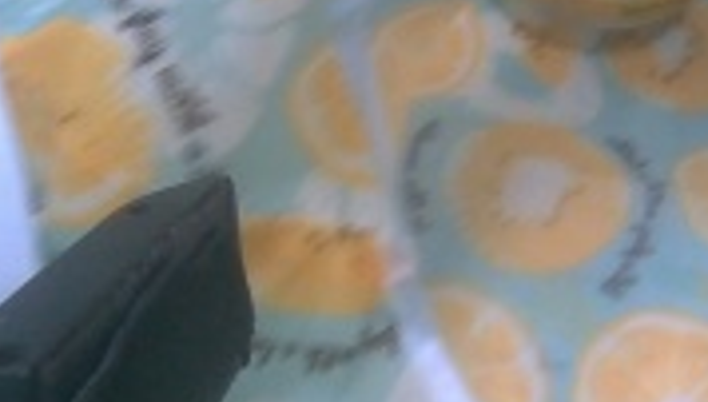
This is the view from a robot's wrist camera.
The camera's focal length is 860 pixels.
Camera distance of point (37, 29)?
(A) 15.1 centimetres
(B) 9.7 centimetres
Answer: A
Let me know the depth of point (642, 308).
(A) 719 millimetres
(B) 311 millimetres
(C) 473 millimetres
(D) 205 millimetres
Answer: D
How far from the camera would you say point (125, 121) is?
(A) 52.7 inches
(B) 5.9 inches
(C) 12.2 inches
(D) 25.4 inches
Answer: B
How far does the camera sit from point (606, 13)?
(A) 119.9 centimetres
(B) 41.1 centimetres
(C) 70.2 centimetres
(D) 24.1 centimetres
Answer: D
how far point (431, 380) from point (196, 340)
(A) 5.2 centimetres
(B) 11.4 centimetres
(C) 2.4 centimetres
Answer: B
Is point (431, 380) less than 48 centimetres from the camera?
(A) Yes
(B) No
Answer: A
